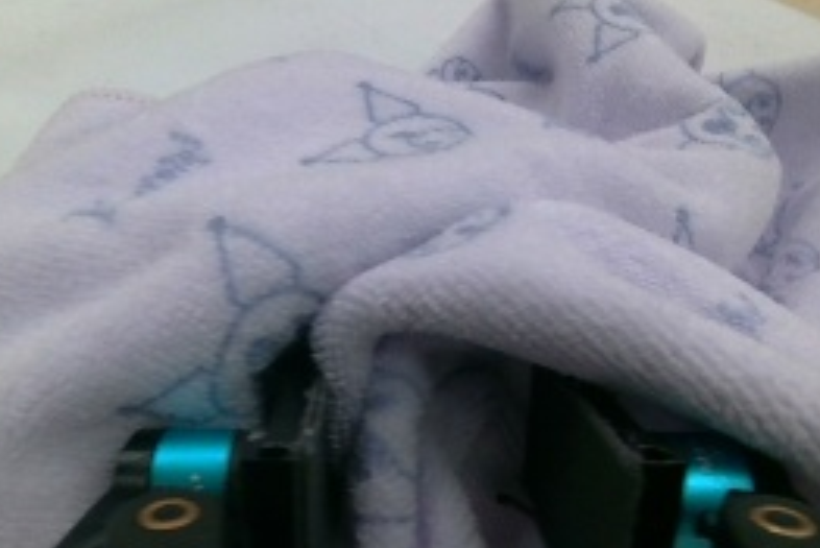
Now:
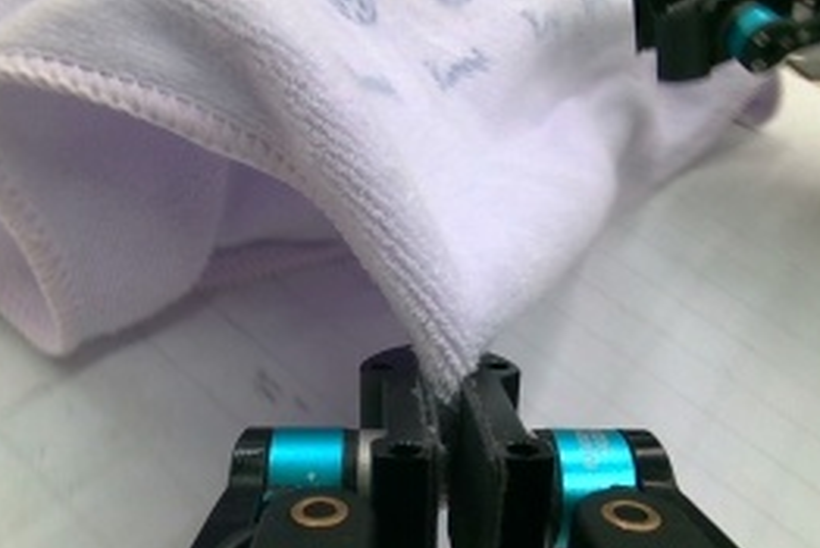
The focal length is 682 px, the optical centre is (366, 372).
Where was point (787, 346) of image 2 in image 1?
out of view
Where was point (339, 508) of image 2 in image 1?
on the gripper
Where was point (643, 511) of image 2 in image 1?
on the gripper
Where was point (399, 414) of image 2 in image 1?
on the gripper
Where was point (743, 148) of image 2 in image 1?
out of view
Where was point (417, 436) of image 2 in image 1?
on the gripper
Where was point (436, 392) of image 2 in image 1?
on the gripper
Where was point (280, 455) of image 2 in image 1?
on the gripper
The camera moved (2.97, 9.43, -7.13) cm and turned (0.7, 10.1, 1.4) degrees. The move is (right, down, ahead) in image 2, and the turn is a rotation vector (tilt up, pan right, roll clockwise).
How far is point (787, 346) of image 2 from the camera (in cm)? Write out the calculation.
Match in image 1: out of view, so can't triangulate
Estimated depth ~ 22.1 cm
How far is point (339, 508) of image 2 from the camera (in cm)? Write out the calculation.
Match in image 1: it moves with the camera, so can't triangulate
Estimated depth ~ 7.2 cm
